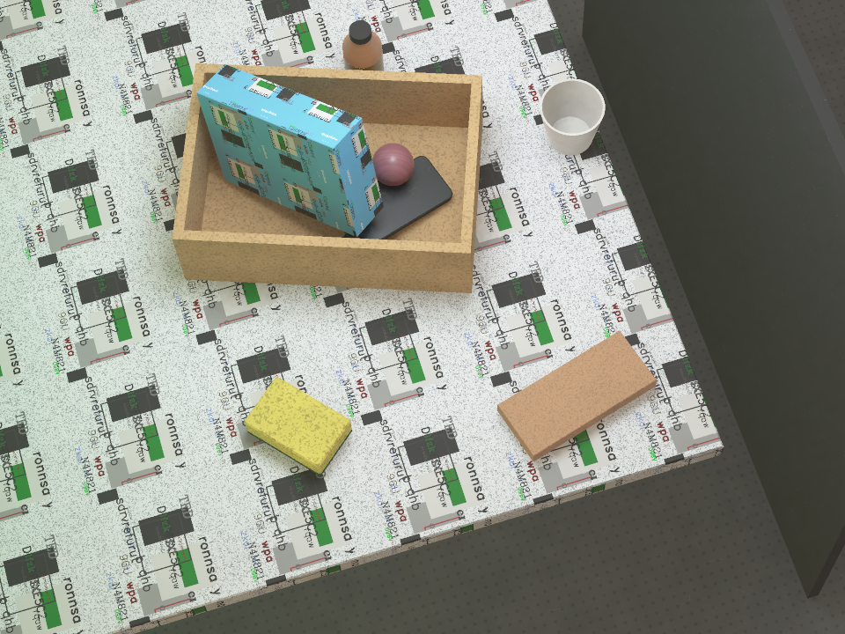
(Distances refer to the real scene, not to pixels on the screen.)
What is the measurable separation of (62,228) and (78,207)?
37mm

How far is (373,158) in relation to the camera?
2.635m

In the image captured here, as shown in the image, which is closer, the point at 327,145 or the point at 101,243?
the point at 327,145

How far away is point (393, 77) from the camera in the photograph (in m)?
2.626

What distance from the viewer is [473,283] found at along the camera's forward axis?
2632 millimetres

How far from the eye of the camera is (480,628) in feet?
11.060

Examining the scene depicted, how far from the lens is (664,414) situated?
2.548 metres

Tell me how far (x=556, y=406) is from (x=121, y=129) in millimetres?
723

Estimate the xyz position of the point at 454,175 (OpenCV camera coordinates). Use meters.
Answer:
(0.043, -0.191, 2.696)

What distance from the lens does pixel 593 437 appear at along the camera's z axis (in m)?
2.538

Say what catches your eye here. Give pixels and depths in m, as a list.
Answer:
- ball (393, 164): 2.617 m
- box (291, 149): 2.527 m

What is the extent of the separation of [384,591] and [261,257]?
3.294ft

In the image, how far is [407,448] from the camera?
2.541m

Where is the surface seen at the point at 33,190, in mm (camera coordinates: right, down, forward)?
(-528, -171, 2711)

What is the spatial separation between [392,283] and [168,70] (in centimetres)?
46.5

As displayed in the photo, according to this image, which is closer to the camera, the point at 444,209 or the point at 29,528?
the point at 29,528

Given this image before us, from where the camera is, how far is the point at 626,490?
3462mm

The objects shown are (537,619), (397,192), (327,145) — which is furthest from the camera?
(537,619)
